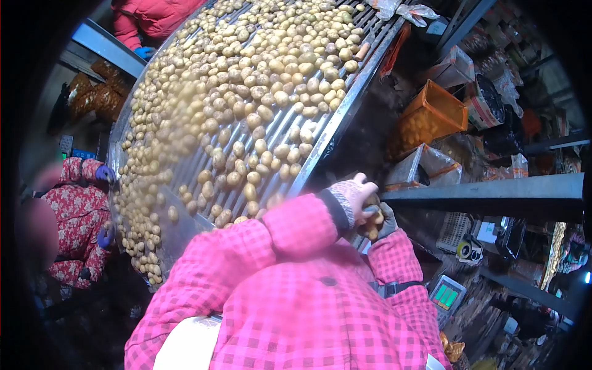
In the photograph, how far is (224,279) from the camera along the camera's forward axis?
9.11 inches

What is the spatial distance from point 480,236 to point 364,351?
1.32 m

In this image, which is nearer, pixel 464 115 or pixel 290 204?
pixel 290 204

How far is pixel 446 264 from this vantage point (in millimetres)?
1314

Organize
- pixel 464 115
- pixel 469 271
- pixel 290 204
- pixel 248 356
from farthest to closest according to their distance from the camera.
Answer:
pixel 469 271 > pixel 464 115 > pixel 290 204 > pixel 248 356

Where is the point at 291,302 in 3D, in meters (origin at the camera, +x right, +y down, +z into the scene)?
(-0.017, 0.097, 0.173)

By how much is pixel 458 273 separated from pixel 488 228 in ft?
2.34

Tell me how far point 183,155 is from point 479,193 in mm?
872

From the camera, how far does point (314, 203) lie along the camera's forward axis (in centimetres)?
32.0

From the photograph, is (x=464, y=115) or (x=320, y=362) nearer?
(x=320, y=362)

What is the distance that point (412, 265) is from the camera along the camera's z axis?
37.3 centimetres

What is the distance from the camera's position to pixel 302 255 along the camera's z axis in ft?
1.03

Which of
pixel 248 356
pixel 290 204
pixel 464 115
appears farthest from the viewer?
pixel 464 115

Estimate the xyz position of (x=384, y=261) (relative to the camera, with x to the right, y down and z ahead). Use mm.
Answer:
(175, 127, 400)

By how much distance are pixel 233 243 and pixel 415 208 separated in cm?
147.8

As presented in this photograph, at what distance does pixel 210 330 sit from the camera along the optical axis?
5.63 inches

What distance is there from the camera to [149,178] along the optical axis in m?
0.51

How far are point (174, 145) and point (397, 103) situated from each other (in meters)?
1.56

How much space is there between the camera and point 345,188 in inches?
13.78

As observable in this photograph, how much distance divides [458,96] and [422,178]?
31.63 inches

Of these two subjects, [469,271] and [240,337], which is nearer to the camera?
[240,337]

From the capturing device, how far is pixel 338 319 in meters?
0.16

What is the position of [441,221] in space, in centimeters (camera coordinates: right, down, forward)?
(110.8, 13.2, 130.0)
